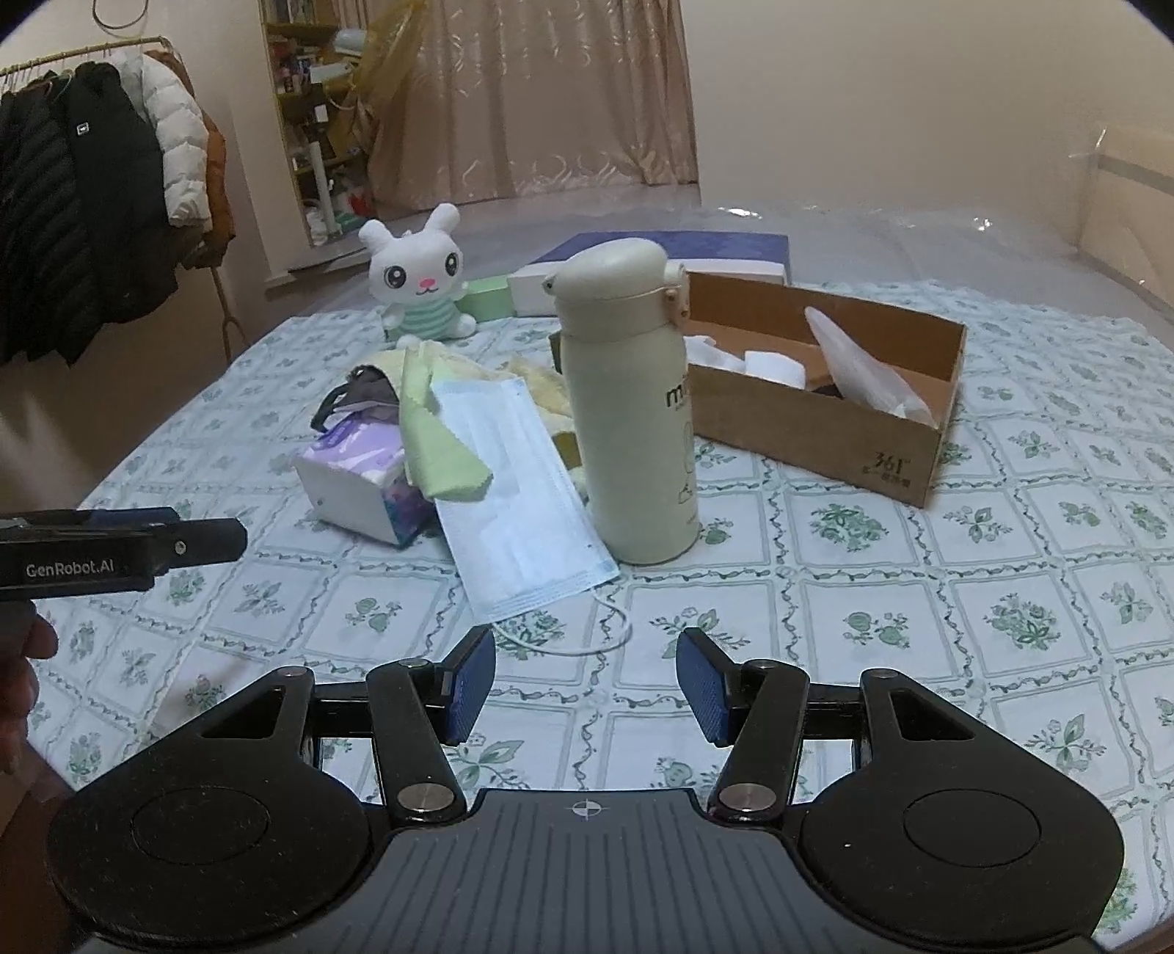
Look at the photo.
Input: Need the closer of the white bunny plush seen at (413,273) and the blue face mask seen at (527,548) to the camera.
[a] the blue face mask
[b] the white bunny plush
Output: [a]
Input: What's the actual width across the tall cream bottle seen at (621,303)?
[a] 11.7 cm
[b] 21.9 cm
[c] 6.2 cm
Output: [c]
